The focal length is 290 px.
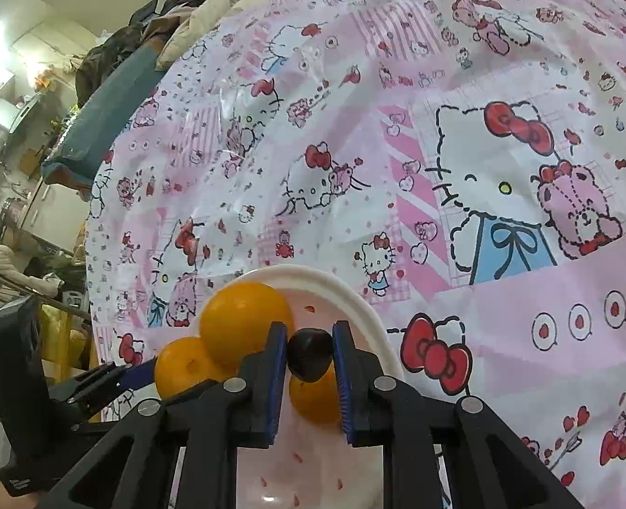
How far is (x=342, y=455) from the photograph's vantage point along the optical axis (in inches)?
5.67

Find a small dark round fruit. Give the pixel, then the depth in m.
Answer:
(309, 358), 0.112 m

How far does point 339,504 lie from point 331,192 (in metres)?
0.214

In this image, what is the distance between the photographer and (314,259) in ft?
0.675

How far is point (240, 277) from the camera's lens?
0.213 m

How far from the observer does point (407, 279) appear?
160mm

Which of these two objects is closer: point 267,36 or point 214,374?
point 214,374

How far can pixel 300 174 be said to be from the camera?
0.715 ft

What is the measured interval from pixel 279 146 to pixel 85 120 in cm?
42.8

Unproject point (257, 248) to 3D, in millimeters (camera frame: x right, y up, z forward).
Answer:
(-43, 5, 221)

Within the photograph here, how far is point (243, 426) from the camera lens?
6.3cm

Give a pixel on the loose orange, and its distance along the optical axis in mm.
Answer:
(246, 321), 165 mm

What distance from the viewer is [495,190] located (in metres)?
0.145

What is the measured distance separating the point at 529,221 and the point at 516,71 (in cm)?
13.3

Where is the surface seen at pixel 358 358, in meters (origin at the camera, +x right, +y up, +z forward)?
(0.015, -0.035, 0.092)

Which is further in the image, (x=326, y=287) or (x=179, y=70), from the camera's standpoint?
(x=179, y=70)

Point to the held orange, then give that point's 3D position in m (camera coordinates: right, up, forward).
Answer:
[183,367], at (-0.092, -0.080, 0.177)

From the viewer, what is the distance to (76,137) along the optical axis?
341 millimetres

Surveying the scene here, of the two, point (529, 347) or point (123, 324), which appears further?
point (123, 324)

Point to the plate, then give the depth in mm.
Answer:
(321, 274), 179 mm

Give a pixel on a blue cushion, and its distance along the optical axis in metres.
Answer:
(103, 110), 0.392 metres

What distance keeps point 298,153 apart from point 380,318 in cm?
14.9

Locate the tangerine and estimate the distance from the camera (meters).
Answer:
(316, 401), 0.142 meters
